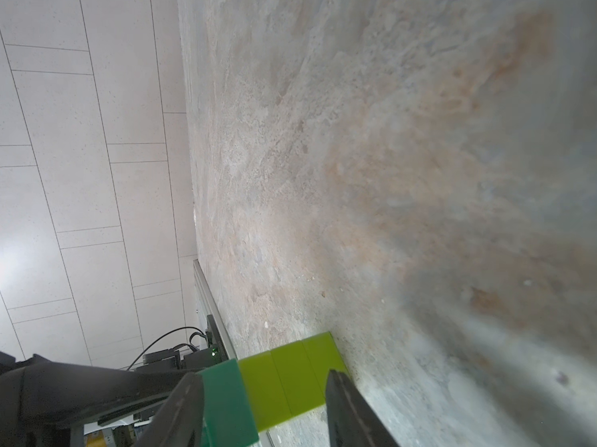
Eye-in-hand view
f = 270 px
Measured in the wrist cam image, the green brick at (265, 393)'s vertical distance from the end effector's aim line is 4.4 cm down.
